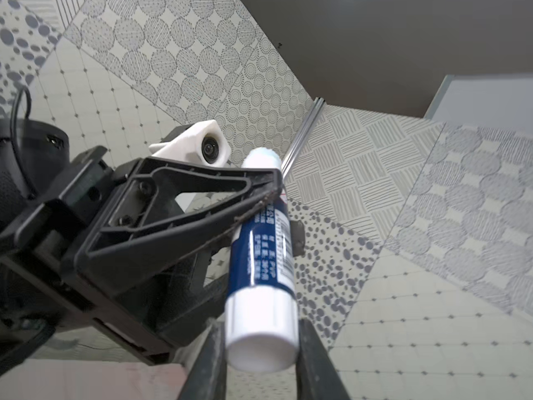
Give the horizontal offset in the image from the fingertips to the glue stick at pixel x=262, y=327. (Unit: millimeters) A rough figure will do.
right: 1 mm
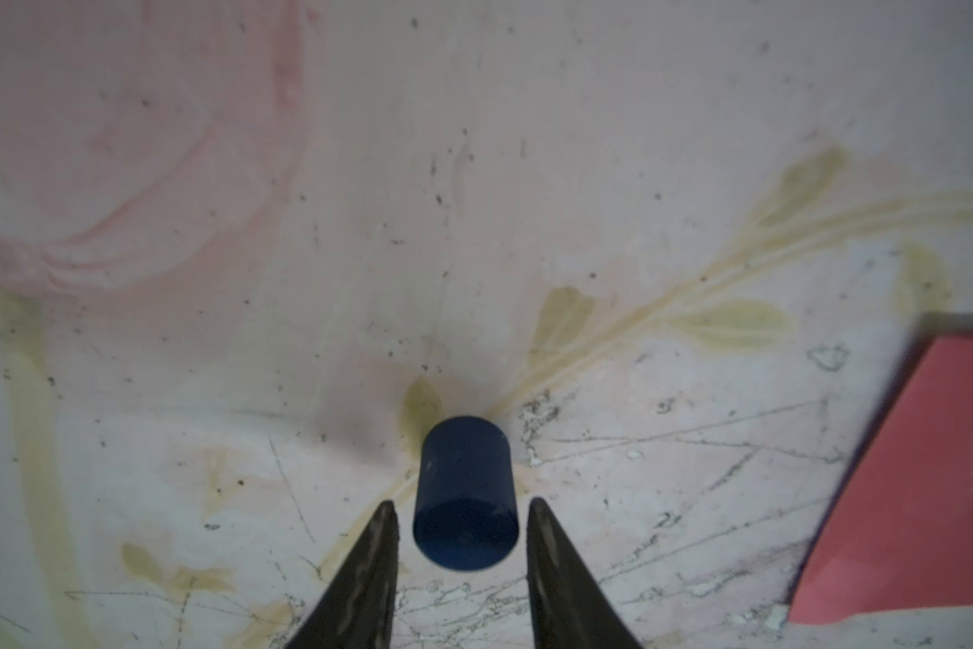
Give the horizontal offset in the image from the fingertips to the red envelope. (Unit: millimeters) A rough figure will do.
right: 135 mm
